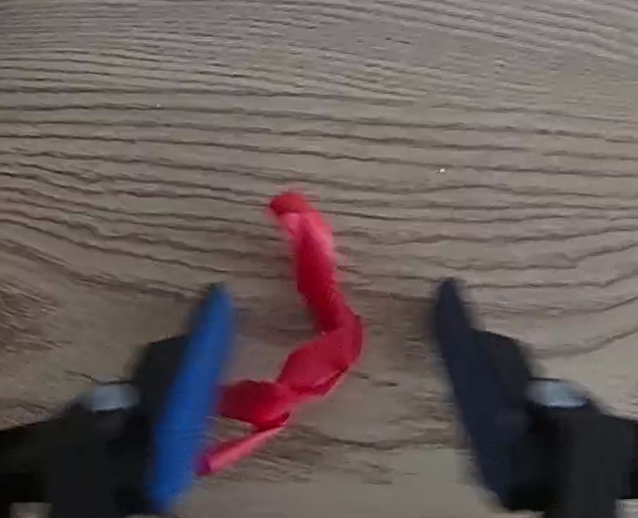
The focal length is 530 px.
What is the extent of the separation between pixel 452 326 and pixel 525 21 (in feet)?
0.397

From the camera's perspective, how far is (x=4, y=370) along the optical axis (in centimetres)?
12.9

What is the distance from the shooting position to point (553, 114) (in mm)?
150

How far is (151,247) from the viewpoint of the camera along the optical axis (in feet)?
0.460

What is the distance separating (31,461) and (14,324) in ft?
0.244

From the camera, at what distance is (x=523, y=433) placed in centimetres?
7.6

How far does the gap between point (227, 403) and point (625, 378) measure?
102mm

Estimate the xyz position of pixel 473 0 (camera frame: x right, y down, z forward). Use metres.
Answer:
(0.056, -0.091, 0.168)

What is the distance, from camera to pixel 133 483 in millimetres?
69

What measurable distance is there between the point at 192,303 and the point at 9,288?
0.190ft

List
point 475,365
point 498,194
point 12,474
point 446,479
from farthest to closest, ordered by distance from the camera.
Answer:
1. point 498,194
2. point 446,479
3. point 475,365
4. point 12,474

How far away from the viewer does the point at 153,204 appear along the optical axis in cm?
14.4

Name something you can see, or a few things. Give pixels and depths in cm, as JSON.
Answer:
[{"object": "twisted red plastic strip", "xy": [337, 344], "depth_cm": 12.3}]

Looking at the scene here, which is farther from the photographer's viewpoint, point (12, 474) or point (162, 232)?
point (162, 232)

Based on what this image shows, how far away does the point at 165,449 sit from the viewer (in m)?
0.076

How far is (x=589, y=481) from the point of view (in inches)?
2.39

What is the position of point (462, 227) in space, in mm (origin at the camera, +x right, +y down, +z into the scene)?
(39, -8, 139)

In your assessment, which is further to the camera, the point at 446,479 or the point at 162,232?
the point at 162,232
